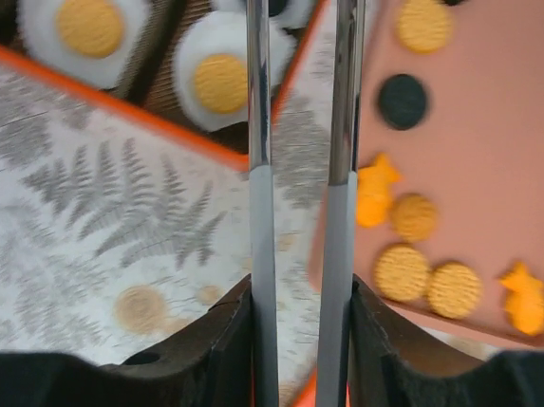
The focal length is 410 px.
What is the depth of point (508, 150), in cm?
37.0
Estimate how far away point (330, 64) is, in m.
0.360
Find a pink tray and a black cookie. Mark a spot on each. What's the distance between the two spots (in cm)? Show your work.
Pink tray: pixel (503, 152), depth: about 36.9 cm
Black cookie: pixel (403, 103), depth: about 34.0 cm
Gap in the image plane: about 10.4 cm
Depth gap = 36.9 - 34.0 = 2.9 cm
Straight-line distance = sqrt(gap in the image plane^2 + depth gap^2) = sqrt(10.4^2 + 2.9^2) = 10.8 cm
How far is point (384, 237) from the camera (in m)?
0.352
